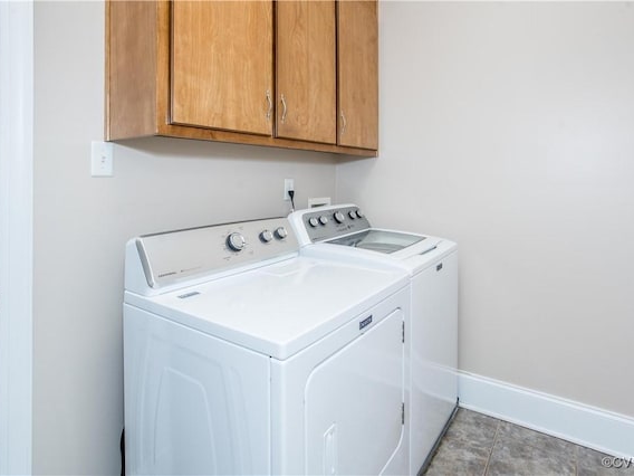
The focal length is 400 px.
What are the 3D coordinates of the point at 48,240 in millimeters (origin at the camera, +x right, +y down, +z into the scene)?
(-806, 8, 1187)

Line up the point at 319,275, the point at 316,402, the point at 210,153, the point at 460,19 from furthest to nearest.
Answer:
the point at 460,19, the point at 210,153, the point at 319,275, the point at 316,402

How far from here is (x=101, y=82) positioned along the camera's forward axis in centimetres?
128

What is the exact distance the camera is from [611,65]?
5.56 feet

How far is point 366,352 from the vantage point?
1127 mm

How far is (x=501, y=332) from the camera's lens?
6.73 feet

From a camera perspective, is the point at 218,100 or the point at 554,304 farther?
the point at 554,304

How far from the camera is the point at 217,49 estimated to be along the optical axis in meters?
1.25

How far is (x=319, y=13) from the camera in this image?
1.74 metres

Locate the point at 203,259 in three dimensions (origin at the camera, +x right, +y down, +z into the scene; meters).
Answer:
(-0.37, 0.07, 1.28)

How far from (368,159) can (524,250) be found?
978 millimetres

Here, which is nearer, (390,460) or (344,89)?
(390,460)

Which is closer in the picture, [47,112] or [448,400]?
[47,112]

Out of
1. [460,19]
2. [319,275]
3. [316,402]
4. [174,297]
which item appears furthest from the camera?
[460,19]

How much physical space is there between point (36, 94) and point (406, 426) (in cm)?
160

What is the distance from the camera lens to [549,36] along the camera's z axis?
1.82m

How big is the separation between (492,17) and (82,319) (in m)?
2.21

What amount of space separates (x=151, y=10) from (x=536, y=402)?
228 centimetres

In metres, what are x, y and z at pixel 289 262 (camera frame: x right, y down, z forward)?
(-0.11, 0.10, 1.64)

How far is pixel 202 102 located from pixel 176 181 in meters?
0.43

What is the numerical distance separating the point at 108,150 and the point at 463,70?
5.60ft

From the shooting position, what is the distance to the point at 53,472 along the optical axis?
1.23 m

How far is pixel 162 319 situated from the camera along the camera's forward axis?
42.8 inches
